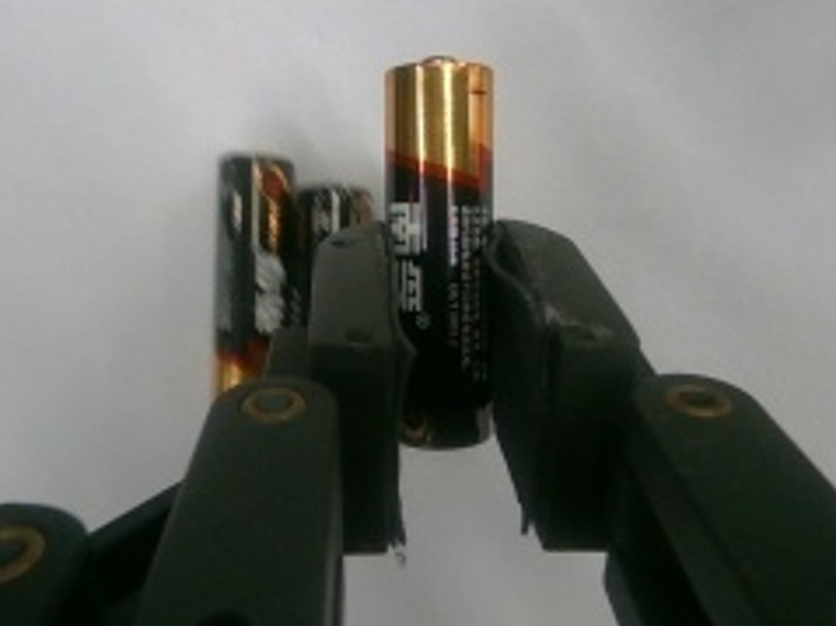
required jaw opening for the gold-and-black battery: 1 cm
the gold-and-black battery span: 5 cm
